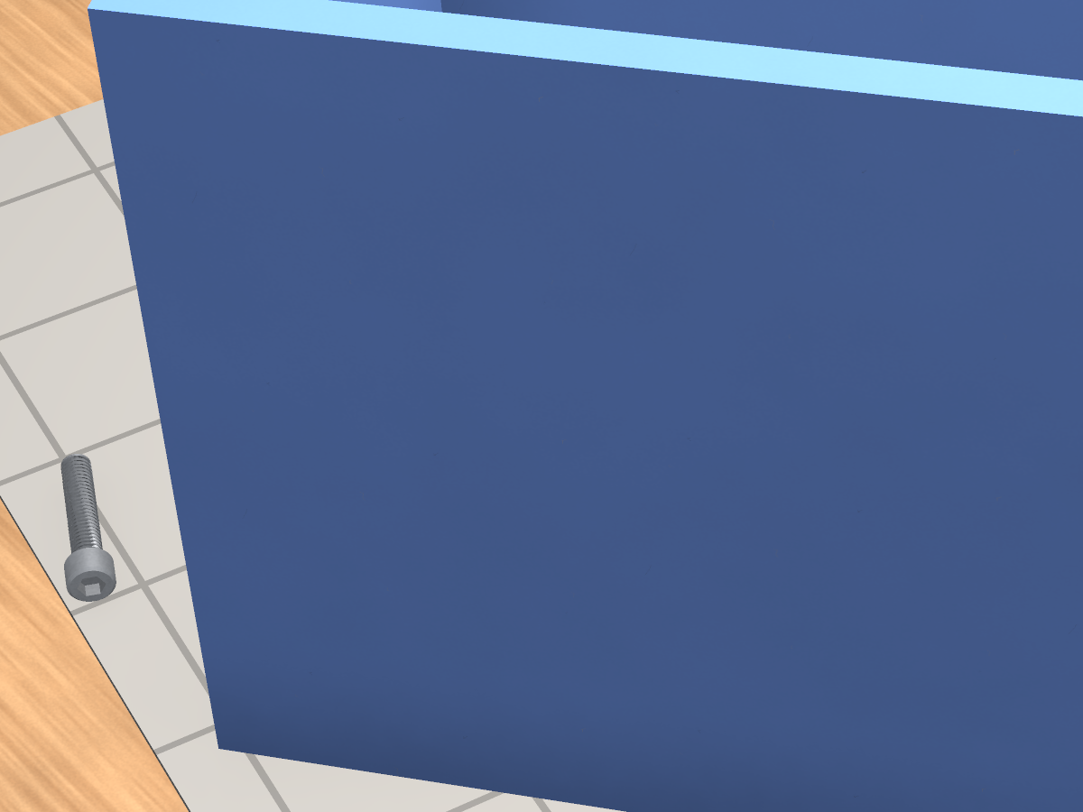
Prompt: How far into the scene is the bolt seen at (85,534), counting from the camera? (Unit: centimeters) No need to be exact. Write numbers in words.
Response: eighty-eight centimetres

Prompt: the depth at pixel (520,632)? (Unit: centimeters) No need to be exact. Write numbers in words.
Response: seventy-eight centimetres

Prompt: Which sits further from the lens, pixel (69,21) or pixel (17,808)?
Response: pixel (69,21)

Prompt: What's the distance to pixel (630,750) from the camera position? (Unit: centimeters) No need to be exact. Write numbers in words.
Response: eighty centimetres

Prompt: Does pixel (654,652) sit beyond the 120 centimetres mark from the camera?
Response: no

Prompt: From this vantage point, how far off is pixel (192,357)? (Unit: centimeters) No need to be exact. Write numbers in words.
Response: seventy-five centimetres

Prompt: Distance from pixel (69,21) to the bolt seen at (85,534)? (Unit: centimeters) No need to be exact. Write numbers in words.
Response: twenty-three centimetres

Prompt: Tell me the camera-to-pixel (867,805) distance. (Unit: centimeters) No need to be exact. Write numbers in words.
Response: seventy-nine centimetres

